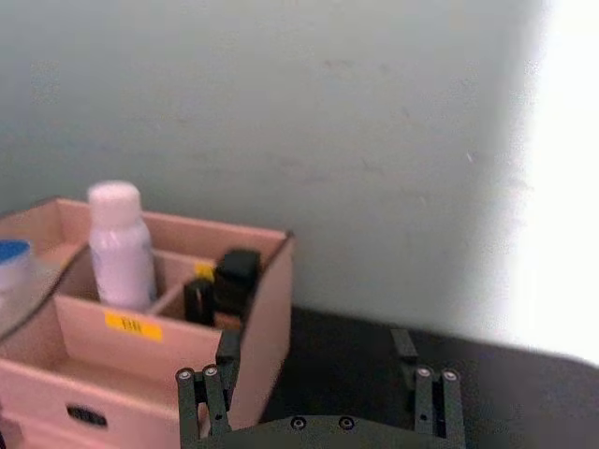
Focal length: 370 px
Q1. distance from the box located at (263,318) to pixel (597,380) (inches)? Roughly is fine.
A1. ~14 in

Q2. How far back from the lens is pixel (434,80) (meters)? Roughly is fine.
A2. ~0.35 m

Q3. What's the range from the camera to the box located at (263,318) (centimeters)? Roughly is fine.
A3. ~29 cm

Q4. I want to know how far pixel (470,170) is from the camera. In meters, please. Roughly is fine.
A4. ~0.37 m

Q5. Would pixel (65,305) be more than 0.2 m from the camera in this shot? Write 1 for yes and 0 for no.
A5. 1

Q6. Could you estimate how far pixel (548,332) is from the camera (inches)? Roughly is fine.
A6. ~16 in

